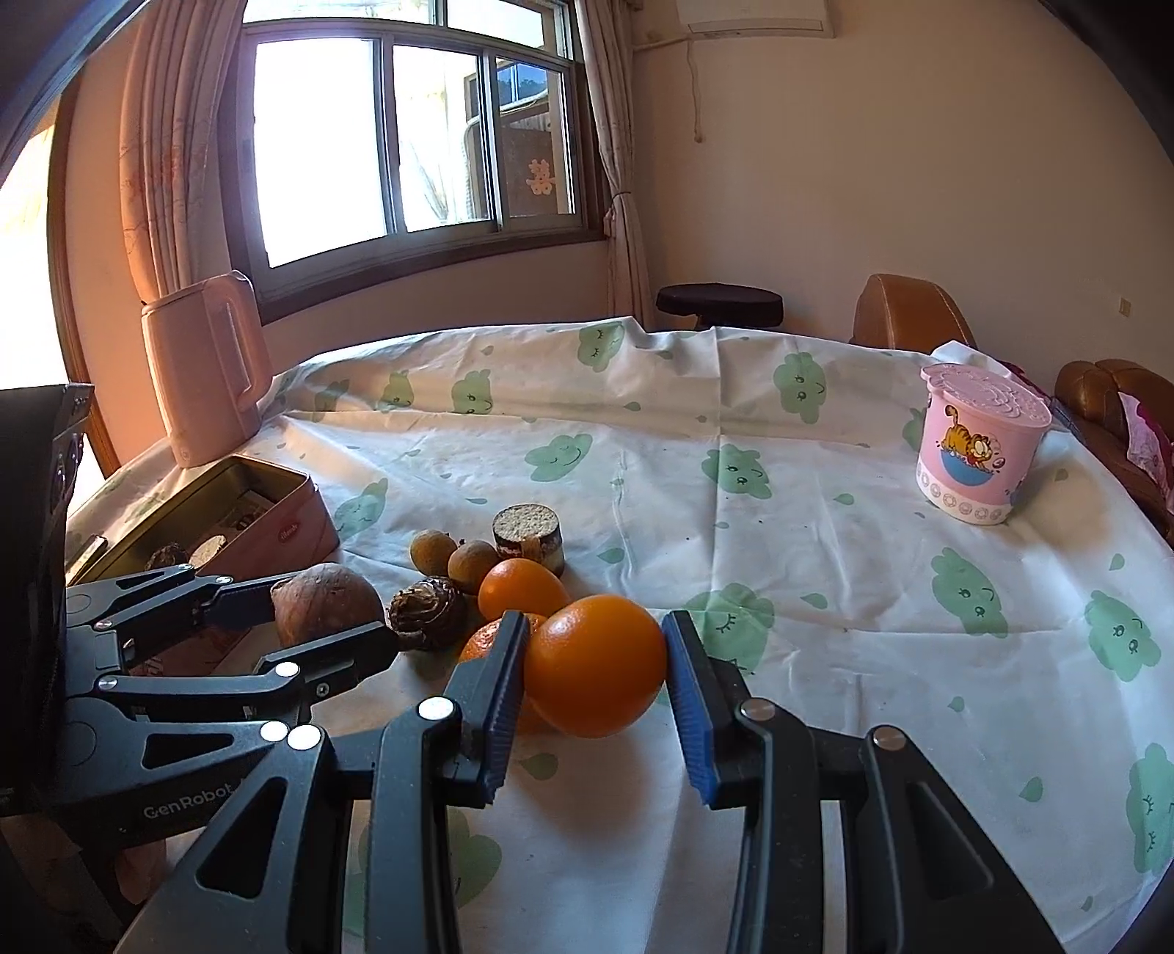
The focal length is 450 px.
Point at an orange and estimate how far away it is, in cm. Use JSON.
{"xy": [596, 660], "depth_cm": 9.9}
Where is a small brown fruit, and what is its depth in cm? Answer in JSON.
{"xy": [328, 597], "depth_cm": 13.6}
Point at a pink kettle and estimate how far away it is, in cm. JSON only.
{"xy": [210, 419], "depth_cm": 38.1}
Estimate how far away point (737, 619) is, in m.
0.182
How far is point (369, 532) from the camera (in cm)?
25.9
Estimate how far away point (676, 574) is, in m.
0.211
